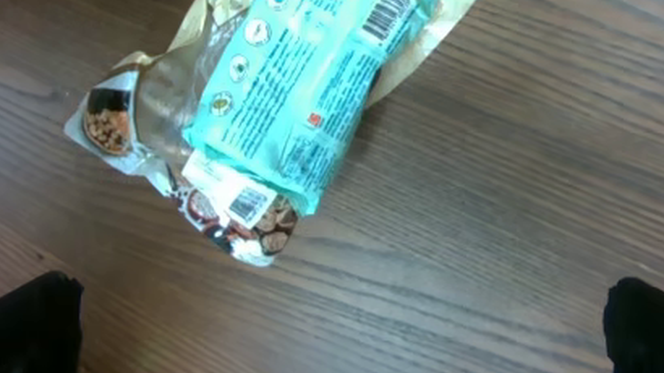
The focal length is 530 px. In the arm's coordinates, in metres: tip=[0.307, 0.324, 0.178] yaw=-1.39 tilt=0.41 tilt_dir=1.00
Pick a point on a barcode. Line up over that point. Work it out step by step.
Barcode: at (394, 5)
Where the gripper would land: (467, 125)
Gap right in the picture ≈ -0.031 m
Gap up in the picture ≈ 0.059 m
Picture right, in the arm's axes = (cos(yaw), sin(yaw)) = (cos(-1.39), sin(-1.39)) = (0.180, -0.984)
Picture up, in the arm's axes = (-sin(yaw), cos(yaw)) = (0.984, 0.180)
Move = gap right · picture right + gap up · picture up = -0.031 · (0.180, -0.984) + 0.059 · (0.984, 0.180) = (0.052, 0.041) m
Target = tip + move = (0.307, 0.324) + (0.052, 0.041) = (0.359, 0.365) m
Distance to move = √(0.052² + 0.041²) = 0.066 m
Lined up to begin with (within 0.02 m)? 0.066 ≥ 0.02, so no
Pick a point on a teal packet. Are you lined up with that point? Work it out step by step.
Teal packet: at (336, 15)
Where the gripper would land: (467, 125)
Gap right in the picture ≈ -0.056 m
Gap up in the picture ≈ 0.054 m
Picture right, in the arm's axes = (cos(yaw), sin(yaw)) = (cos(-1.39), sin(-1.39)) = (0.180, -0.984)
Picture up, in the arm's axes = (-sin(yaw), cos(yaw)) = (0.984, 0.180)
Move = gap right · picture right + gap up · picture up = -0.056 · (0.180, -0.984) + 0.054 · (0.984, 0.180) = (0.043, 0.065) m
Target = tip + move = (0.307, 0.324) + (0.043, 0.065) = (0.350, 0.389) m
Distance to move = √(0.043² + 0.065²) = 0.078 m
Lined up (within 0.02 m)? 0.078 ≥ 0.02, so no
